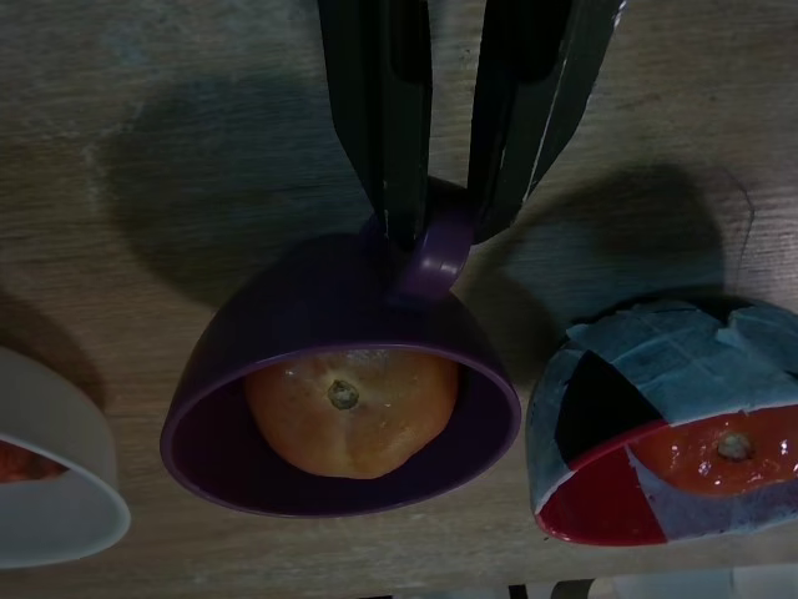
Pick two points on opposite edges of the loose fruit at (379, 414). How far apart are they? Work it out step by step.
Physical size ≈ 6.3 cm
Opposite edges: (252, 414), (450, 414)
Size in pixels = 450 - 252 = 198 px
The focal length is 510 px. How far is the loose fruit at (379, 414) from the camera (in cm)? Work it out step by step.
Distance = focal length · physical size / size in pixels = 510 · 6.3 / 198 = 16.2 cm
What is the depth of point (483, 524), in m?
0.354
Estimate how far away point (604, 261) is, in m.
0.206
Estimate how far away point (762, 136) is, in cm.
17.3
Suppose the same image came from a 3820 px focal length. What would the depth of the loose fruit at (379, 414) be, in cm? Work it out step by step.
Distance = focal length · physical size / size in pixels = 3820 · 6.3 / 198 = 121.5 cm
